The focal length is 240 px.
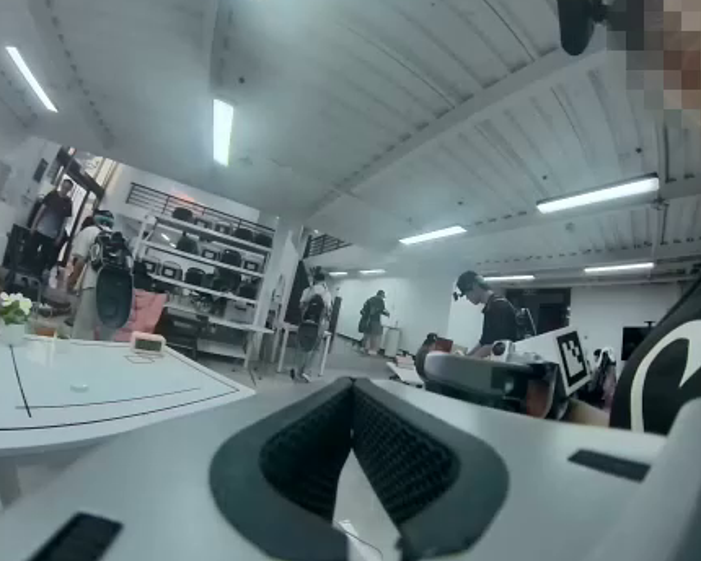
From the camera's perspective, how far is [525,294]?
5.359 meters

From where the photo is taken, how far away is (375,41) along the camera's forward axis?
1256 millimetres

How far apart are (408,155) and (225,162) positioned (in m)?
2.124

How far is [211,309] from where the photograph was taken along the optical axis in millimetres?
3766

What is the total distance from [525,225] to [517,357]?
3.749m

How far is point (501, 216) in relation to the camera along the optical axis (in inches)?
127.13

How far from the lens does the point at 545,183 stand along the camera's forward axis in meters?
2.253

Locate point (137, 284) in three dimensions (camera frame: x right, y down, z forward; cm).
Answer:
(-279.6, 10.0, 265.4)

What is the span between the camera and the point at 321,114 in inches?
82.28

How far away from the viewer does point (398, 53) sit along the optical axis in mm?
1314

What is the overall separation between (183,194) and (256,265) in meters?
5.438

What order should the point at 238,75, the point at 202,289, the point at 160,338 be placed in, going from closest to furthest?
1. the point at 160,338
2. the point at 238,75
3. the point at 202,289

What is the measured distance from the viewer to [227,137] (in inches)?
81.83

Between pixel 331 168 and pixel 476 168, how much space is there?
1.796 m

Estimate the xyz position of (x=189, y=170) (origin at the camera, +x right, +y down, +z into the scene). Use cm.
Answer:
(-268.7, -180.2, 343.2)

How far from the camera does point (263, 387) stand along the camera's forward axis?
116.32 inches

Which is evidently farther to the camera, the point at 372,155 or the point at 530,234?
the point at 530,234

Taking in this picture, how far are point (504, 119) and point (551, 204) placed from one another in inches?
39.61

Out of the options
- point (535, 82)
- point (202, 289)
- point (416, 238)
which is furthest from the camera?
point (416, 238)

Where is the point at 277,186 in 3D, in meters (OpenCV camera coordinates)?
(-1.192, -1.530, 3.767)

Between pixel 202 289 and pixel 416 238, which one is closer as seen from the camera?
pixel 202 289

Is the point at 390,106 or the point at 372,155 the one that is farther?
the point at 372,155

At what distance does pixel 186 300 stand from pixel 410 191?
379.9 centimetres
